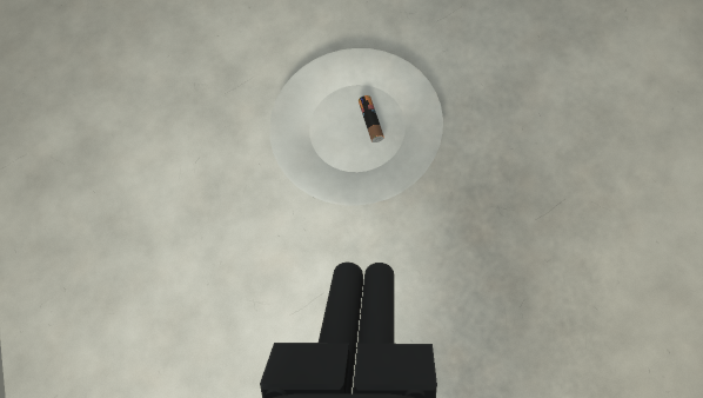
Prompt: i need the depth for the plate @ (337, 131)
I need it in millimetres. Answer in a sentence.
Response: The plate @ (337, 131) has a depth from the camera of 437 mm.

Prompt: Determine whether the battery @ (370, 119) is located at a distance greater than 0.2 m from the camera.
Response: Yes

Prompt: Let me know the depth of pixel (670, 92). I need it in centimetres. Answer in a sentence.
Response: The camera is separated from pixel (670, 92) by 40.1 cm.

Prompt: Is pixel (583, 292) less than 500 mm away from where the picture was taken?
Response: Yes

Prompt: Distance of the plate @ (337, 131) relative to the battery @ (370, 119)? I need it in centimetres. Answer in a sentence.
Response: The segment joining the battery @ (370, 119) and the plate @ (337, 131) has a length of 4.0 cm.

